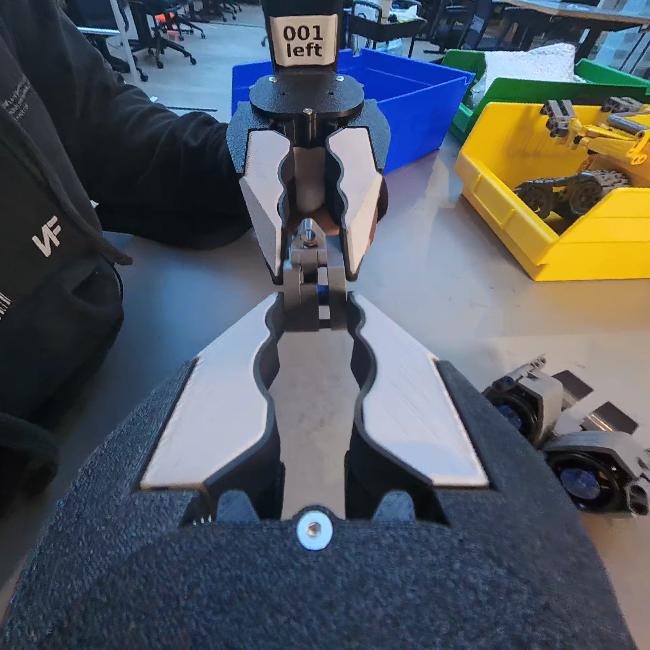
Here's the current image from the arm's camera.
Q1. What's the range from the camera to the point at <60, 149>? Roughly is fine. Answer in a sentence.
A1. The camera sees the point at <60, 149> at a depth of 21 cm.

Q2. What's the range from the camera to the point at <73, 101>? Roughly is fine. Answer in a sentence.
A2. The camera sees the point at <73, 101> at a depth of 26 cm.

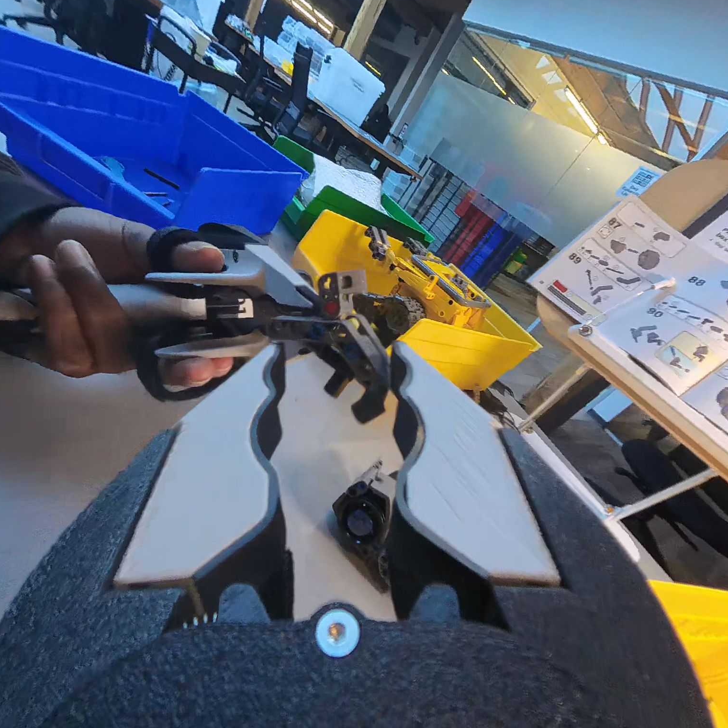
Q3. What's the range from the camera to the point at <528, 183>? Roughly is fine. Answer in a sentence.
A3. The camera sees the point at <528, 183> at a depth of 459 cm.

Q4. What's the range from the camera to the point at <144, 148>? Roughly is fine. Answer in a sentence.
A4. The camera sees the point at <144, 148> at a depth of 54 cm.

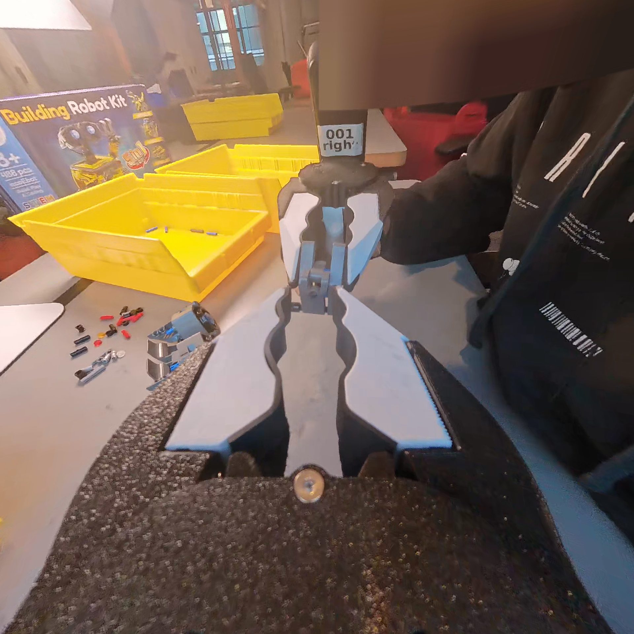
Q5. What's the range from the camera to the point at <544, 404>? Roughly is fine. Answer in a sentence.
A5. The camera sees the point at <544, 404> at a depth of 19 cm.

Q6. What's the range from the camera to the point at <448, 188>? Roughly is fine. Answer in a sentence.
A6. The camera sees the point at <448, 188> at a depth of 36 cm.

